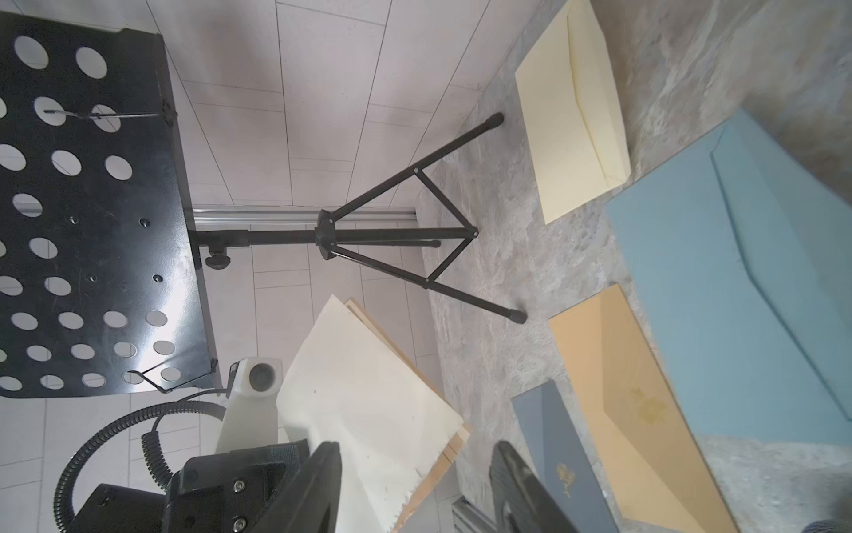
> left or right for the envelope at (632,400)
right
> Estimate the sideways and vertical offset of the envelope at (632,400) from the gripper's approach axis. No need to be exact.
right by 9 inches, down by 6 inches
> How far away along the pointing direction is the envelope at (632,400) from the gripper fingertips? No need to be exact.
7 inches
